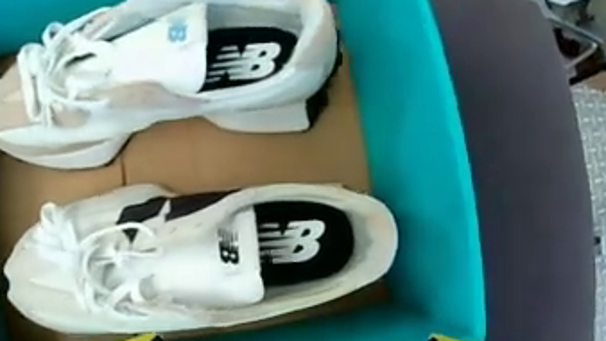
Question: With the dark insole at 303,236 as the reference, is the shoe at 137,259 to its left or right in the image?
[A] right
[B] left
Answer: [B] left

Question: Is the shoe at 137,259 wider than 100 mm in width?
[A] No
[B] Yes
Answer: [A] No

